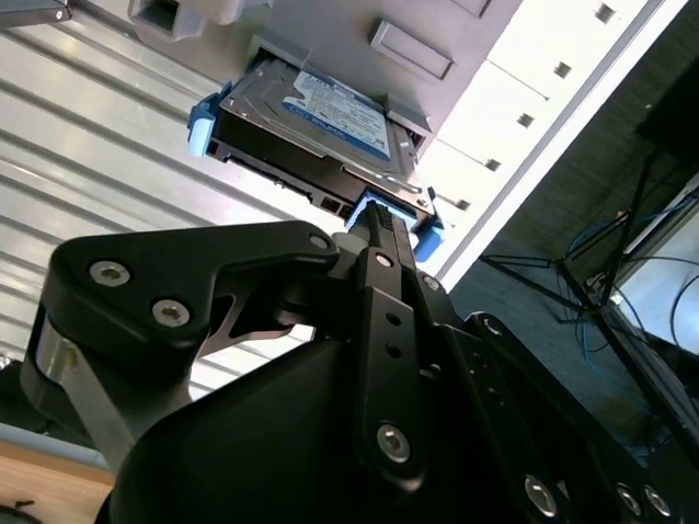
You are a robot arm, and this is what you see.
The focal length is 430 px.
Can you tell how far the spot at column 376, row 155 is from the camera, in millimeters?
Roughly 209 mm from the viewpoint.

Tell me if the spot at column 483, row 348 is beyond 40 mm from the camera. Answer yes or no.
yes

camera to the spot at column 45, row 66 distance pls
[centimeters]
Depth: 30.3 cm.

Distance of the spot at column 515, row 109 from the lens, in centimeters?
It's about 31.5 cm away.

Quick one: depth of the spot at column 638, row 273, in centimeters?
The spot at column 638, row 273 sits about 120.8 cm away.

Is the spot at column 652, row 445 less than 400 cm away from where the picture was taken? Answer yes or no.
yes

